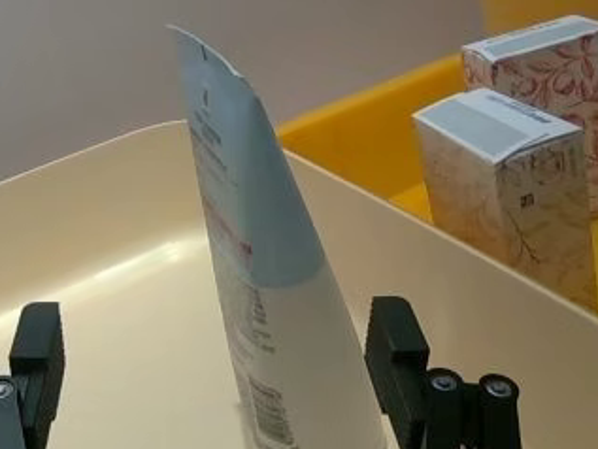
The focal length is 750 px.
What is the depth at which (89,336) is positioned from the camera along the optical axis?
40.2 cm

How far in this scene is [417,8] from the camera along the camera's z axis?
55.8 cm

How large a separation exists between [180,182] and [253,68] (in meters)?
0.105

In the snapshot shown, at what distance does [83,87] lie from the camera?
45.5cm

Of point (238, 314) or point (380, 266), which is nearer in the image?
point (238, 314)

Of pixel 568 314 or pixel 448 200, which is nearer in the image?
pixel 568 314

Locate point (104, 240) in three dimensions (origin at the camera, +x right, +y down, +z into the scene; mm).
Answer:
(-119, 10, 446)

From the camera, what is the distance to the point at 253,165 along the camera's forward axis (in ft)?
0.634

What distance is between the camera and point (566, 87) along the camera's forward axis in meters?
0.372

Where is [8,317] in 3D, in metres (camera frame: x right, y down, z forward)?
(-0.171, 0.056, 0.422)

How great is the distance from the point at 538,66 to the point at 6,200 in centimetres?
29.2

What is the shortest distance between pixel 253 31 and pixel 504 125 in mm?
253

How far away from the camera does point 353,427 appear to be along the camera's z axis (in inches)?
9.73

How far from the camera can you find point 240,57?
1.646ft

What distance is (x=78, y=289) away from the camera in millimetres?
438

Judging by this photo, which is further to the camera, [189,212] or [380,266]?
[189,212]

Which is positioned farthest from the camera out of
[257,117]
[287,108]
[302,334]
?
[287,108]

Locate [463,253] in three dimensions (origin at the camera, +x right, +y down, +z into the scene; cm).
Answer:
(5.6, 1.0, 27.1)

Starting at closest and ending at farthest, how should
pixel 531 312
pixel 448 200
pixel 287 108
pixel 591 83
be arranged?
pixel 531 312, pixel 448 200, pixel 591 83, pixel 287 108

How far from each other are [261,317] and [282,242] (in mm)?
28

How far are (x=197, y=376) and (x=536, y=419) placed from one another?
6.21 inches

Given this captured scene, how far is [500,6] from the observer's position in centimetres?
46.8
